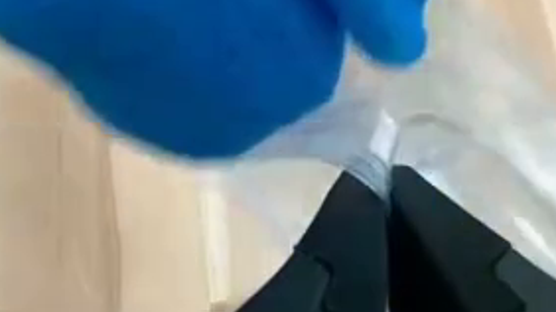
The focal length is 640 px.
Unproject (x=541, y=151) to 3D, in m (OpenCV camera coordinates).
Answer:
(0.148, -0.003, 0.353)

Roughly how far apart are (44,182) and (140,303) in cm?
6.6

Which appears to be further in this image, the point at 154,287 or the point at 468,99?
the point at 468,99

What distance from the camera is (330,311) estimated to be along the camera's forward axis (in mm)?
62

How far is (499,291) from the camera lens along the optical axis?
65mm

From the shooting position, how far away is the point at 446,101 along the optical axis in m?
0.35

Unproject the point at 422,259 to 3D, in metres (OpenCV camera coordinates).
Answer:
(0.017, 0.012, 0.077)

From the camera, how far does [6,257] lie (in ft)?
0.90

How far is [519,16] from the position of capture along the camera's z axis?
37.4 cm

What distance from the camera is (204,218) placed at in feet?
0.98

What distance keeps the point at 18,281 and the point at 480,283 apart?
24.5 centimetres

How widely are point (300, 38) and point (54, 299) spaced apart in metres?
0.20

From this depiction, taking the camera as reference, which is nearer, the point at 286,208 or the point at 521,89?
the point at 286,208

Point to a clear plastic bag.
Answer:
(519,139)

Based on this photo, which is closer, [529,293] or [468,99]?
[529,293]

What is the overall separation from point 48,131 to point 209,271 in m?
0.10

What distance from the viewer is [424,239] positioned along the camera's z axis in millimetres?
77

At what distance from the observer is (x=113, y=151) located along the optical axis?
0.30 m
